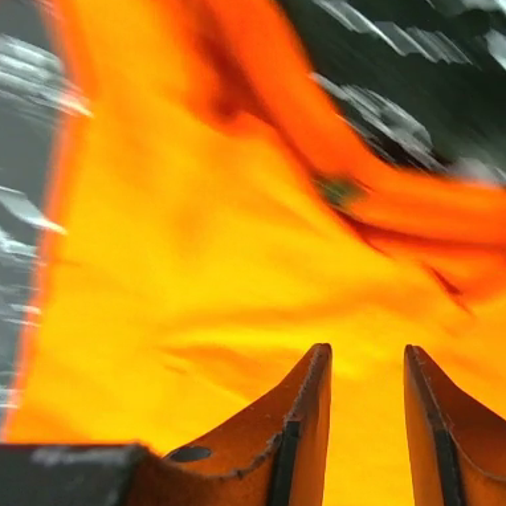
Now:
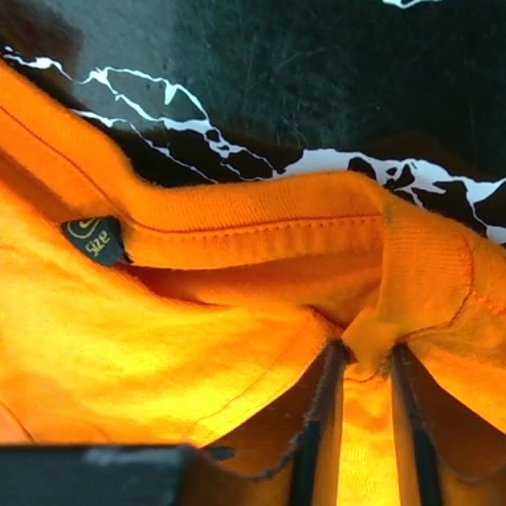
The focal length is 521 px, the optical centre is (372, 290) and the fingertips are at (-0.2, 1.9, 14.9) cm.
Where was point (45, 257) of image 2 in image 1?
[282, 200]
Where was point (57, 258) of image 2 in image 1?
[293, 201]
